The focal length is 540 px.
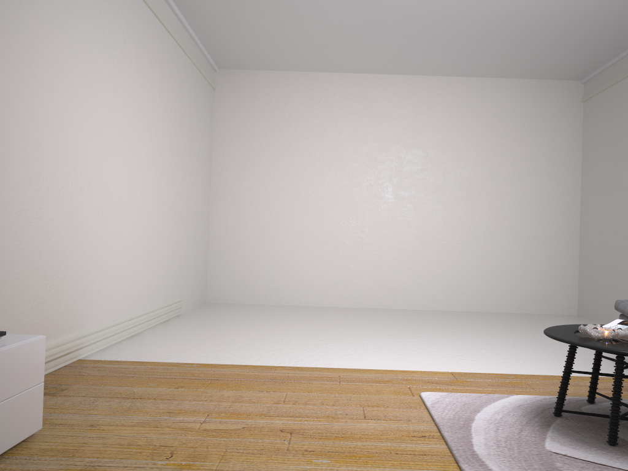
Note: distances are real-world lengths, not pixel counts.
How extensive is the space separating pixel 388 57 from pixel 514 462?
18.3ft

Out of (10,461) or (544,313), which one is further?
(544,313)

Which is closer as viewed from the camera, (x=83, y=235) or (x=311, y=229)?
(x=83, y=235)

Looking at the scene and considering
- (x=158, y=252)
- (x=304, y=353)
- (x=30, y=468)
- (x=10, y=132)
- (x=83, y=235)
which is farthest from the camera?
(x=158, y=252)

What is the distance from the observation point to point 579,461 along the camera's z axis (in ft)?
7.17

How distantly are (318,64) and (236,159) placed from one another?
1680 mm

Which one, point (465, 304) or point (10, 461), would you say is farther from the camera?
point (465, 304)

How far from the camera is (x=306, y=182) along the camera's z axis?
24.4 feet

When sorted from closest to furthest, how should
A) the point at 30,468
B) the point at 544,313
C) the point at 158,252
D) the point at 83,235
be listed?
the point at 30,468
the point at 83,235
the point at 158,252
the point at 544,313

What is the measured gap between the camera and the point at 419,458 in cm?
219

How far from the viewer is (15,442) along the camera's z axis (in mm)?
2120

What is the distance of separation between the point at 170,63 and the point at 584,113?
17.8 ft

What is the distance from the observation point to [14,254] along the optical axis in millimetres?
2958

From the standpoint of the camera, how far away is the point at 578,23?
5.60 metres

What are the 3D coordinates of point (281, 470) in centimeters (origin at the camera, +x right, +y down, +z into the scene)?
(-20, 88, 203)

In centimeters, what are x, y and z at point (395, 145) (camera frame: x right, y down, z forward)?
(82, -125, 745)

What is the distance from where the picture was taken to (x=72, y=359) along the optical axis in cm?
363

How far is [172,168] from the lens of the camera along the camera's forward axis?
5.72 metres

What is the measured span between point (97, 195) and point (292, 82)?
4.11 meters

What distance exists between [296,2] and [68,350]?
3.77m

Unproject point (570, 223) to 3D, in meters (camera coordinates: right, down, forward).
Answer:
(3.21, -0.17, 7.43)

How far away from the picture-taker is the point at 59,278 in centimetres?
345

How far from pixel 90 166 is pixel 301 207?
12.6ft
